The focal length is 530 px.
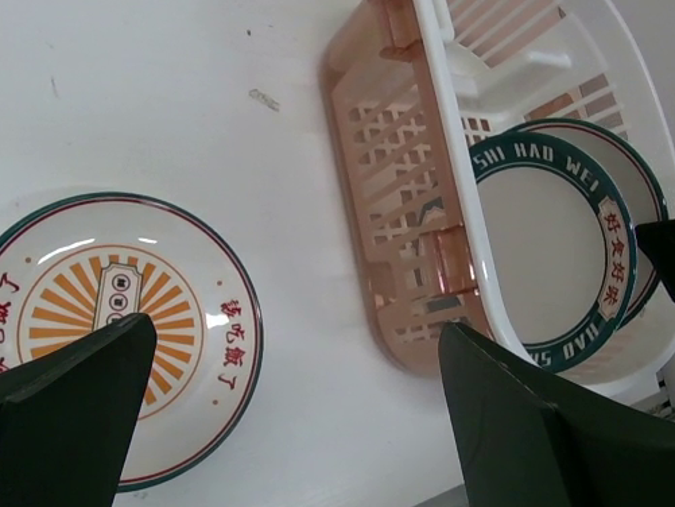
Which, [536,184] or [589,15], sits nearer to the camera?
[536,184]

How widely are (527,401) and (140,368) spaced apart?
9.9 centimetres

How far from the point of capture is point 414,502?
1.537ft

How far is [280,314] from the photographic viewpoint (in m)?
0.436

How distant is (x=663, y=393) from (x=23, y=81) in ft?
2.901

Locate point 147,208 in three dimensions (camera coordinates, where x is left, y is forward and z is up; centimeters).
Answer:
(13.6, 37.4, 3.2)

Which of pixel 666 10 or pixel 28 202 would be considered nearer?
pixel 28 202

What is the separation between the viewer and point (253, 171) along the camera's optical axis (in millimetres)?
454

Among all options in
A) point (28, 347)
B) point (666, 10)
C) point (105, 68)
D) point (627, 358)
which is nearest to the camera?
point (28, 347)

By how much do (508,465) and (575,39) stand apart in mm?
580

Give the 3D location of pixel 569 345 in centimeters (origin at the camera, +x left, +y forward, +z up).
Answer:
(-17.3, 40.0, -6.9)

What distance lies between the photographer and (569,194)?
0.404m

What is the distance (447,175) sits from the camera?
0.360 metres

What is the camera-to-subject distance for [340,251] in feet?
1.596

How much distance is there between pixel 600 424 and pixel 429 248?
283mm

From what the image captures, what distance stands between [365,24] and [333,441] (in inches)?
13.41

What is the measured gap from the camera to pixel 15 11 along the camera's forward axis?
37.0 centimetres

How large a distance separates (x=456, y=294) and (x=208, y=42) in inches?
11.91

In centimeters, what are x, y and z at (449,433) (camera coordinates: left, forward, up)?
(-10.8, 51.0, -17.4)

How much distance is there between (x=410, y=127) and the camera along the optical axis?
1.302ft

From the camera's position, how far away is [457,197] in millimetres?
353

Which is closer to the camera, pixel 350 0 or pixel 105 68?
pixel 105 68

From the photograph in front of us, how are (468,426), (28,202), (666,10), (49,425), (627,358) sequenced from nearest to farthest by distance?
(49,425)
(468,426)
(28,202)
(627,358)
(666,10)
